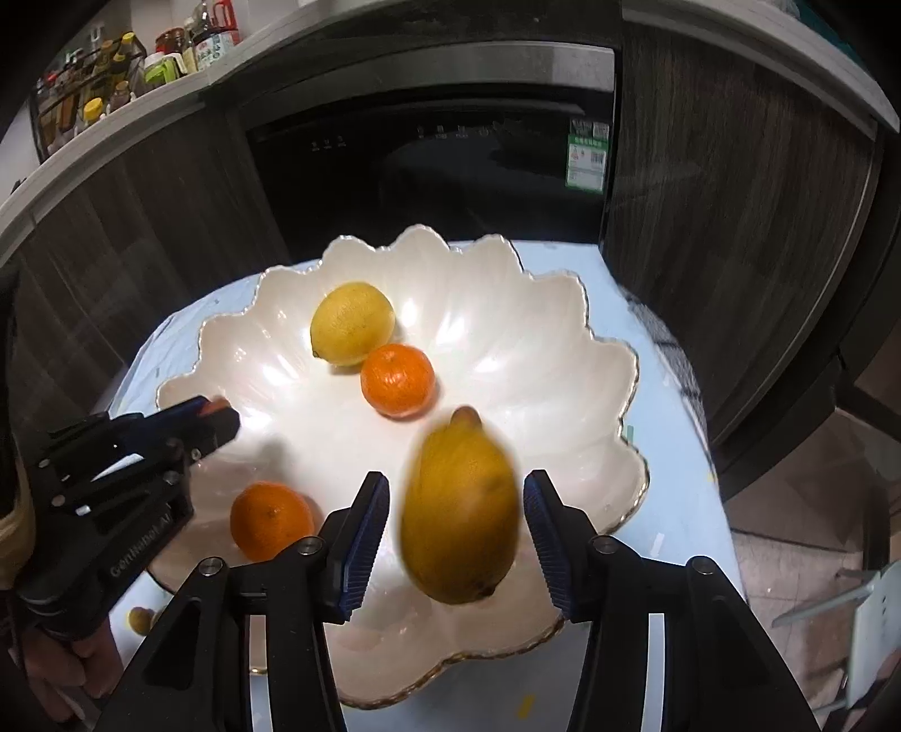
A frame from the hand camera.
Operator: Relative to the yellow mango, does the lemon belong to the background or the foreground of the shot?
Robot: the background
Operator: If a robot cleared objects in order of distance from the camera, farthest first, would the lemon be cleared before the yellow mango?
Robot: yes
